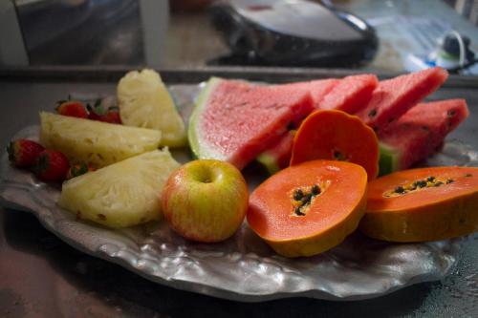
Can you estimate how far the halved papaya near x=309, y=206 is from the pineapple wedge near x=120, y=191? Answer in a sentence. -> They're about 15.8 centimeters apart.
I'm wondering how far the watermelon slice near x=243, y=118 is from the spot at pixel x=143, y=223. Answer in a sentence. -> I get 17.6 centimeters.
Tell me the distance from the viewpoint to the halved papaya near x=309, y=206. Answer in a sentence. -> It's 57.7 centimeters away.
